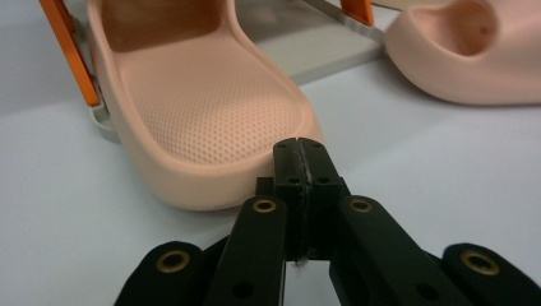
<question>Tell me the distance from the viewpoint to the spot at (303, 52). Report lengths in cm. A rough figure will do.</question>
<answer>Roughly 24 centimetres.</answer>
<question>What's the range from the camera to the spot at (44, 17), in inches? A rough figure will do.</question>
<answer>Roughly 11 inches.</answer>
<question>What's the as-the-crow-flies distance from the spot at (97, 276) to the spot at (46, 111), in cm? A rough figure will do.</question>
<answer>It's about 13 centimetres.</answer>
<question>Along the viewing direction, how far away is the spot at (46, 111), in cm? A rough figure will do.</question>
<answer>18 centimetres or so.</answer>
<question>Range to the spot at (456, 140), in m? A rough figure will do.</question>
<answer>Maybe 0.18 metres.</answer>
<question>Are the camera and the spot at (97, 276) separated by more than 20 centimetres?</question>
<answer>No</answer>
